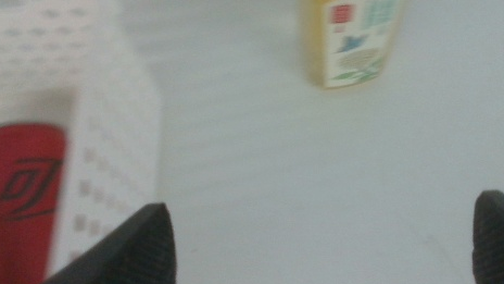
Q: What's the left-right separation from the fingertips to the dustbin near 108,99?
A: 10.9 cm to the left
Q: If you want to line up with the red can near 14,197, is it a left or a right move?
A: Left
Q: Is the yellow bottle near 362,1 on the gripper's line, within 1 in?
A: No
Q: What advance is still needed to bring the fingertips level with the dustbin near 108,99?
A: 13.7 cm
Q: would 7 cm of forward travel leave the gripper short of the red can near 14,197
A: Yes
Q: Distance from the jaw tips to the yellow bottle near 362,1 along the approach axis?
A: 14.6 cm
